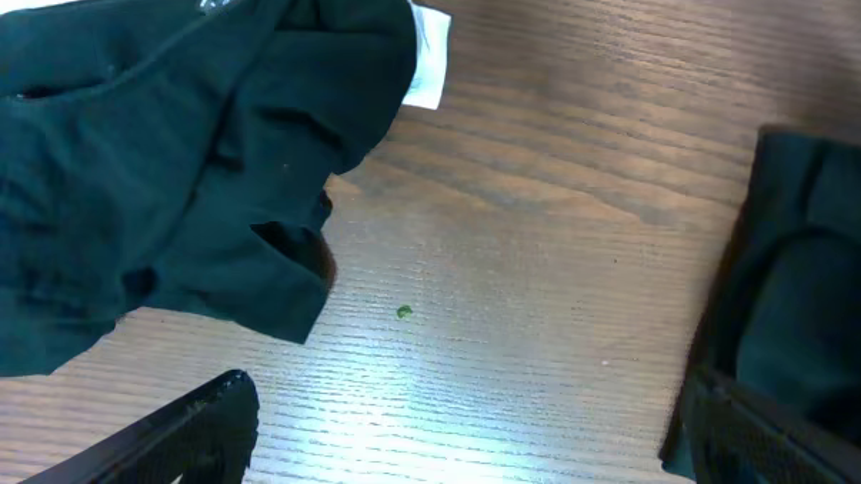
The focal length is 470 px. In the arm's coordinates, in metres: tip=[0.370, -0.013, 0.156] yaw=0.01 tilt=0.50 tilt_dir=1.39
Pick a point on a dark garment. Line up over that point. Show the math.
Dark garment: at (804, 333)
Where the gripper would land: (428, 298)
Error right in the picture ≈ 0.210 m
Error up in the picture ≈ -0.018 m
Picture right, in the arm's axes = (cos(yaw), sin(yaw)) = (cos(0.01), sin(0.01)) = (1.000, 0.010)
Picture up, in the arm's axes = (-sin(yaw), cos(yaw)) = (-0.010, 1.000)
Move = error right × picture right + error up × picture up = 0.210 × (1.000, 0.010) + (-0.018) × (-0.010, 1.000) = (0.210, -0.016) m
Goal = tip + move = (0.370, -0.013) + (0.210, -0.016) = (0.580, -0.029) m
Length of the move = √(0.210² + (-0.016)²) = 0.211 m
Already lined up (within 0.02 m)? 0.211 ≥ 0.02, so no
